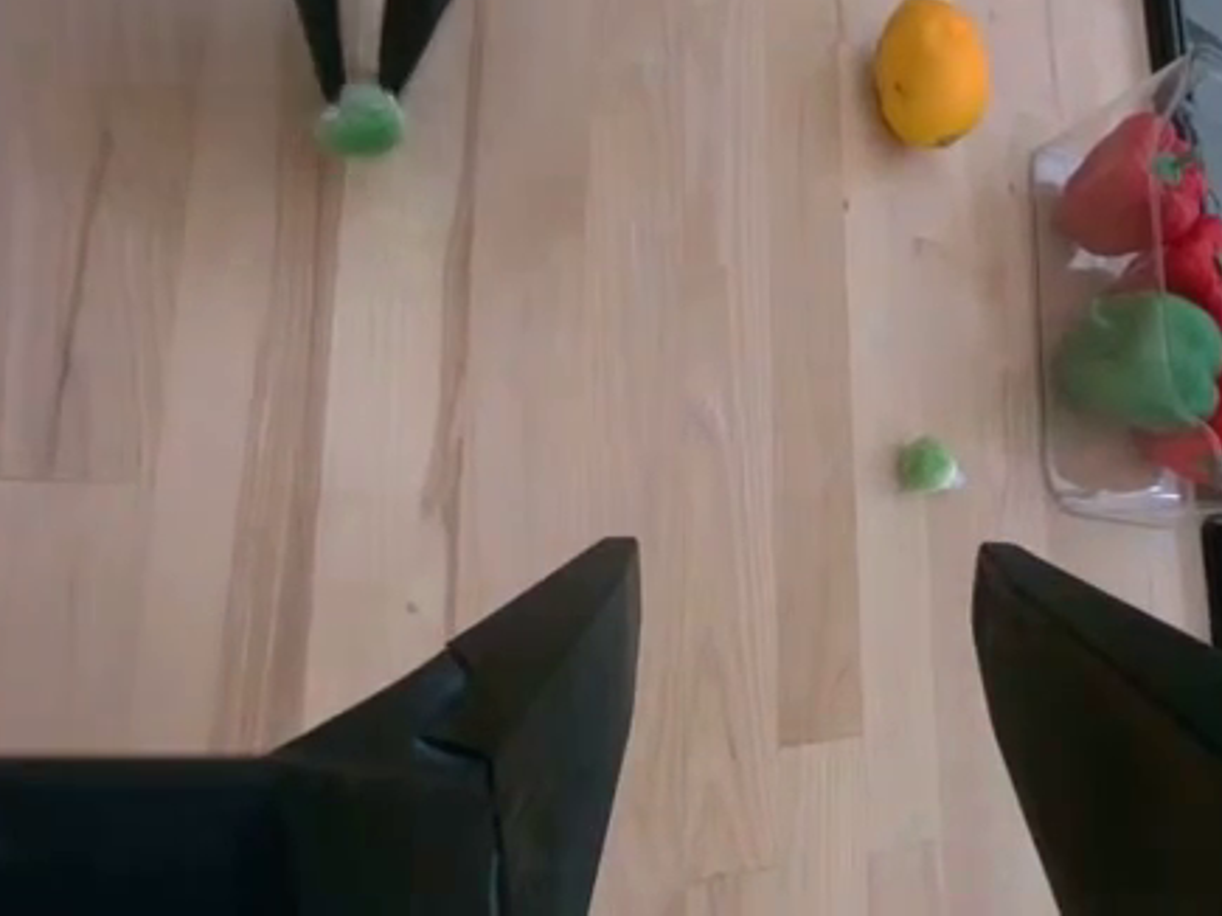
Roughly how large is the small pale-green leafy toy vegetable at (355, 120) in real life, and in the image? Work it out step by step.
True size ≈ 2.6 cm
Opposite edges: (321, 120), (403, 120)
Size in the image = 403 − 321 = 82 px
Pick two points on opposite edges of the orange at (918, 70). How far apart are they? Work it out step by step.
True size ≈ 5.6 cm
Opposite edges: (875, 70), (987, 70)
Size in the image = 987 − 875 = 112 px
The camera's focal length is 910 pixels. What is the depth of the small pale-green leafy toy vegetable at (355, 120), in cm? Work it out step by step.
Depth = focal length × true size / size in the image = 910 × 2.6 / 82 = 28.9 cm
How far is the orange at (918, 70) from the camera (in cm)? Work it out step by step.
Depth = focal length × true size / size in the image = 910 × 5.6 / 112 = 45.5 cm
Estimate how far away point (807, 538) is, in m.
0.41
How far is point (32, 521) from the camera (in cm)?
25.8
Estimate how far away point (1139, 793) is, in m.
0.07
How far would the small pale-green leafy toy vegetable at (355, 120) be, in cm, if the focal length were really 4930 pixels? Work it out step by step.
Depth = focal length × true size / size in the image = 4930 × 2.6 / 82 = 156.3 cm
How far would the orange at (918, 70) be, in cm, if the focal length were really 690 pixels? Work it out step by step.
Depth = focal length × true size / size in the image = 690 × 5.6 / 112 = 34.5 cm
